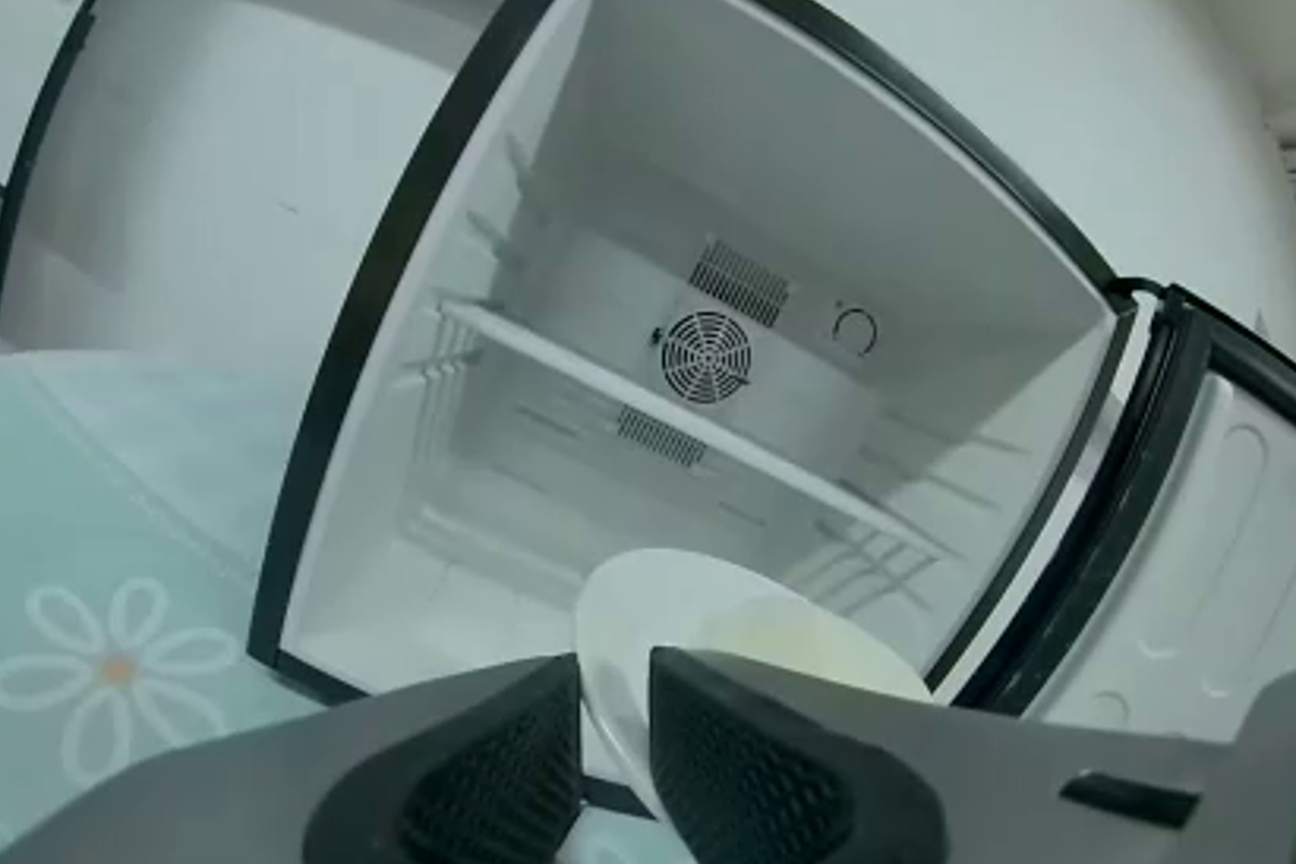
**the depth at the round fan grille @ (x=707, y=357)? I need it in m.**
0.410 meters.

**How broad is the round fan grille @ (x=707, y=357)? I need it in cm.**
8.2 centimeters.

